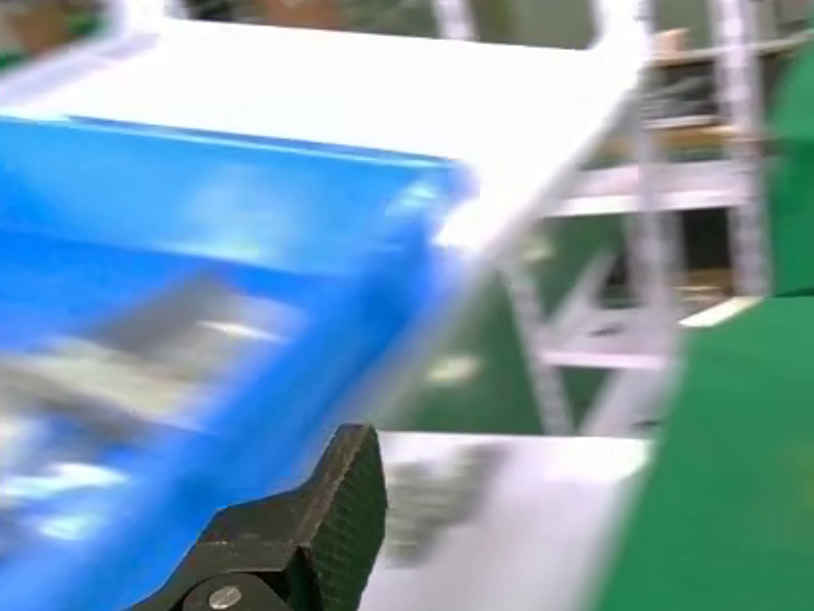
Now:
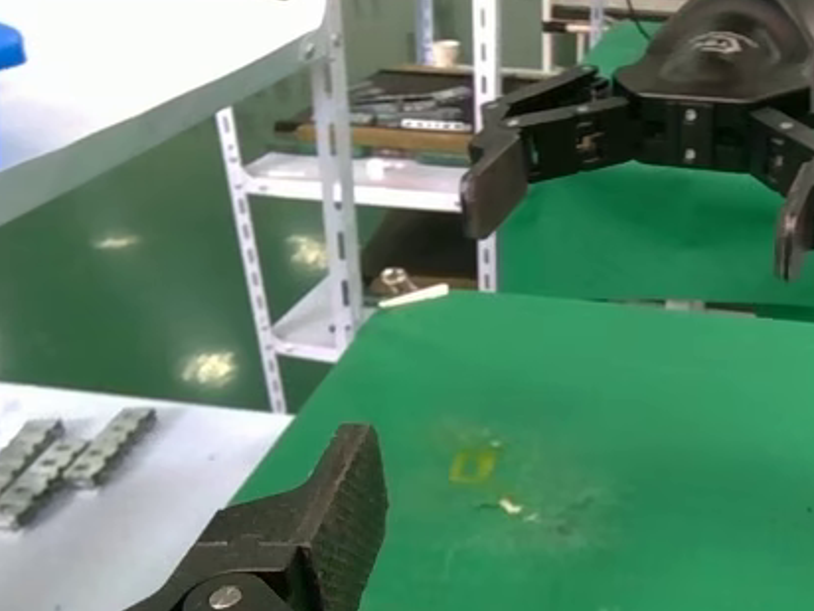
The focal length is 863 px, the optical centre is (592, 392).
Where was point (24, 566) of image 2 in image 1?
[419, 601]
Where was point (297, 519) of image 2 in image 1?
on the gripper
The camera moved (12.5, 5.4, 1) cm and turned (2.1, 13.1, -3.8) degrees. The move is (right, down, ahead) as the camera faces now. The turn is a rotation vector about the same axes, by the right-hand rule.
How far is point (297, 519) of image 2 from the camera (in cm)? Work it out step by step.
Same point in image 1: it moves with the camera, so can't triangulate
Depth by eye ≈ 12.5 cm
